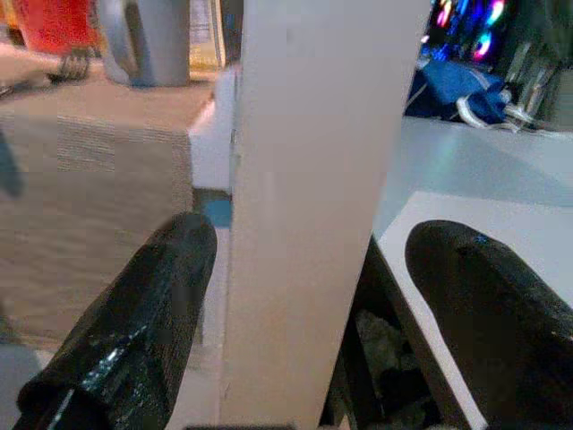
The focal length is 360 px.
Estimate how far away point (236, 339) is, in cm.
27.2
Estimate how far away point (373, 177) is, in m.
0.210
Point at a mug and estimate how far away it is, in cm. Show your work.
Location: (146, 31)
Opposite edges: (103, 43), (189, 43)
Span in the image = 189 - 103 = 86 px
Real span: about 7.0 cm
Depth = focal length * real span / span in the image = 360 * 7.0 / 86 = 29.3 cm
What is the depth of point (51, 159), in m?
0.203
